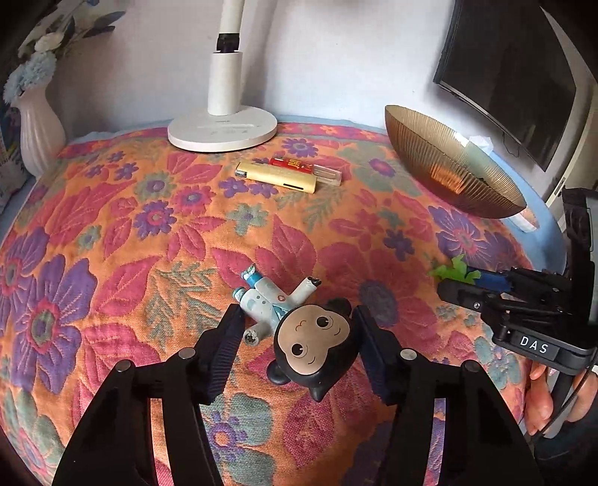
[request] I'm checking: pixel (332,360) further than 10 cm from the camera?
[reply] no
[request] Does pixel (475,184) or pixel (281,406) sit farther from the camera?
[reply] That would be pixel (475,184).
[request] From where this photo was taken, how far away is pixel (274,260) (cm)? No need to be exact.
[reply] About 16 cm from the camera.
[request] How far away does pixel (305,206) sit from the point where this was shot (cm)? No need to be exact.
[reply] The depth is 20 cm.
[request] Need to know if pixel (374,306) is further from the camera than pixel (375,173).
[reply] no
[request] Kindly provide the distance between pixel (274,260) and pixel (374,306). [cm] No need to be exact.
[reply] Straight line: 8 cm.
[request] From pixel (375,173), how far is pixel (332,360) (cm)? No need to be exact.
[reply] Roughly 25 cm.
